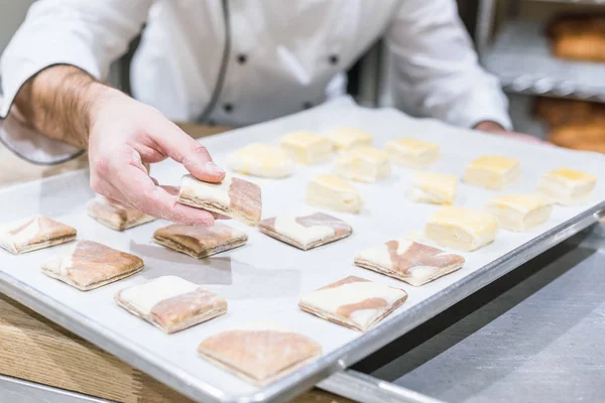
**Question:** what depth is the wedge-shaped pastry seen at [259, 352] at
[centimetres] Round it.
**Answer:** I'd say 77 centimetres.

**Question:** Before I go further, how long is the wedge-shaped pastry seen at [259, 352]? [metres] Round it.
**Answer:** About 0.09 metres.

